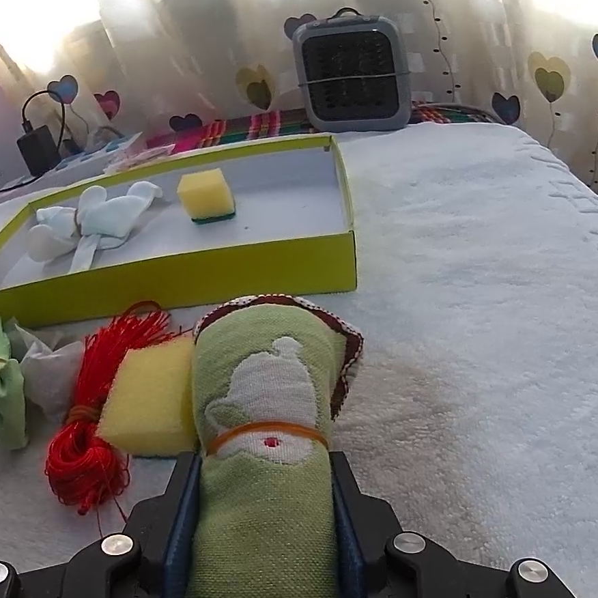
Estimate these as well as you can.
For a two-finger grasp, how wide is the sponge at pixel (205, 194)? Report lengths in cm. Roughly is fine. 3 cm
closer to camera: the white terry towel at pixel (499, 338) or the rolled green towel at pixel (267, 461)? The rolled green towel
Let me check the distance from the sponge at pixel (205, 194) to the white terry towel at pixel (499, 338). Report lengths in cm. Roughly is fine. 19 cm
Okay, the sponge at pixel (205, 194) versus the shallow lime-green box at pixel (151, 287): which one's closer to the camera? The shallow lime-green box
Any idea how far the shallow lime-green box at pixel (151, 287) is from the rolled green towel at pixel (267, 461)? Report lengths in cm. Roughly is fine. 14 cm
